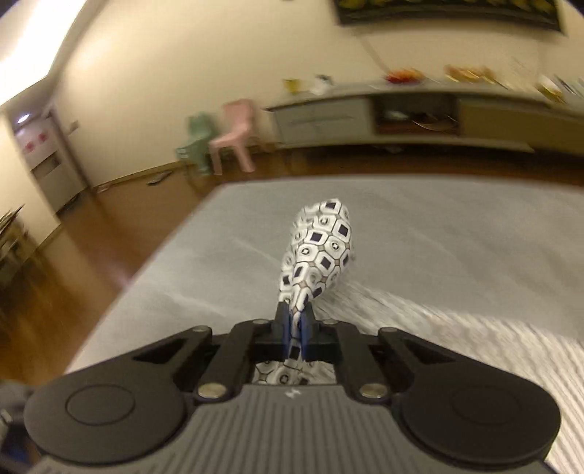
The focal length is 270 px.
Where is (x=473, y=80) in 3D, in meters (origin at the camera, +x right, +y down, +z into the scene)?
(1.006, -0.958, 1.064)

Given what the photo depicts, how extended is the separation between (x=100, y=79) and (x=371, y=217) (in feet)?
11.497

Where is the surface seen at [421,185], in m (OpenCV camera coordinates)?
(0.213, -0.109, 0.415)

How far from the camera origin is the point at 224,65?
1.671 m

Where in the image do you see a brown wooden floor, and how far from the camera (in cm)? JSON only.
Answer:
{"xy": [73, 284], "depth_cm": 150.2}

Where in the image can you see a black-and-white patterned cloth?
[456,346]

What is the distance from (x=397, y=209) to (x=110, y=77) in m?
3.315

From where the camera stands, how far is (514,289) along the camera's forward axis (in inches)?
9.13

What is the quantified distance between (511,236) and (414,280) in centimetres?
16.3

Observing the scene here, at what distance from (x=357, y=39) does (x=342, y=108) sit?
51.5cm

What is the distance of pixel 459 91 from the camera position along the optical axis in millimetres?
993

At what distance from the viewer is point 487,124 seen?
99.1cm

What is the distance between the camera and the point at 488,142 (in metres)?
1.045

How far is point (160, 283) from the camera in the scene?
41.8cm

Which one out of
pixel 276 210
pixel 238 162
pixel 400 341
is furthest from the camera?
pixel 238 162

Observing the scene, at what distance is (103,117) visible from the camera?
2.533 m

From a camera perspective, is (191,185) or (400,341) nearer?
(400,341)

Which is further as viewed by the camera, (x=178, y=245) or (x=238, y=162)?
(x=238, y=162)

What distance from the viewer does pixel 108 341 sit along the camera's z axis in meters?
0.344
